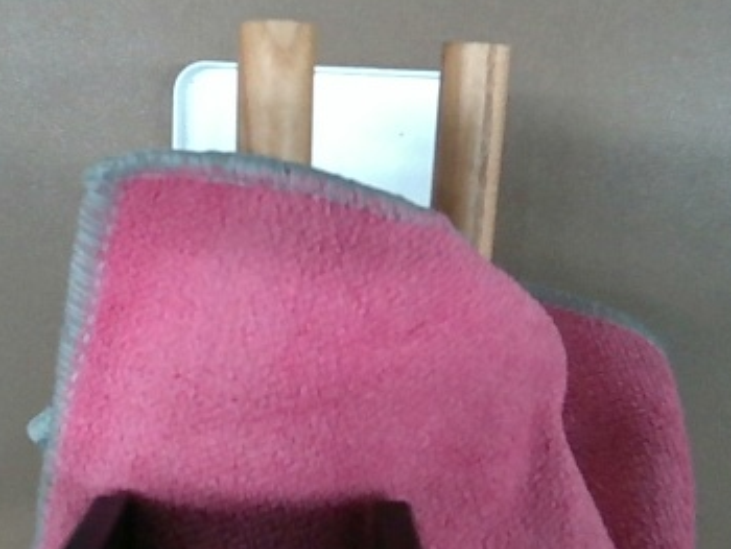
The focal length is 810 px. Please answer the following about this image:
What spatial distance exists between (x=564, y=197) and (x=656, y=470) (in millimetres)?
107

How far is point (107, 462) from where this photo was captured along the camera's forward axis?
0.154m

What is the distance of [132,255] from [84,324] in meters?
0.017

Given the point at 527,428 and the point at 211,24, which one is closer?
the point at 527,428

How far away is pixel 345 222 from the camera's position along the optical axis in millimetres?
149

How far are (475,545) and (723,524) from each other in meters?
0.190

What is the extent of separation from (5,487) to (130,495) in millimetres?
164

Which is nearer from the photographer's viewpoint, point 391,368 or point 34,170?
point 391,368

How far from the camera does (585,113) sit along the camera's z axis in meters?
0.283

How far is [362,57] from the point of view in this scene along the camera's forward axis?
272mm

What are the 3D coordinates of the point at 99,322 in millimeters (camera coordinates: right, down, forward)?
(-52, 9, 153)

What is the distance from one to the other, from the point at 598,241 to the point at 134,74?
17.0 cm

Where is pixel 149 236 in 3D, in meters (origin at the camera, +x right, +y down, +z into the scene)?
(-0.041, -0.007, 0.151)

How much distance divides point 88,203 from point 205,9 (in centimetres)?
13.6

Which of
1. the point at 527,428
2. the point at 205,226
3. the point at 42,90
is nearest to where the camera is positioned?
the point at 205,226

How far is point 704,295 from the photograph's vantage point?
29.9 cm

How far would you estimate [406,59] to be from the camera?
274 mm

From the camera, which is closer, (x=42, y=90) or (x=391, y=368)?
(x=391, y=368)

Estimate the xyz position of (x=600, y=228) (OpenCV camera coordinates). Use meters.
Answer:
(0.082, -0.016, 0.291)

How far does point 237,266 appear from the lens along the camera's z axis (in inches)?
5.86

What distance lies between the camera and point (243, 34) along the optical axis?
0.485 feet

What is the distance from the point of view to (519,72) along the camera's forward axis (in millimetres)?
278

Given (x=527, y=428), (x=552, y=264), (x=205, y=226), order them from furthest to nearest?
(x=552, y=264)
(x=527, y=428)
(x=205, y=226)
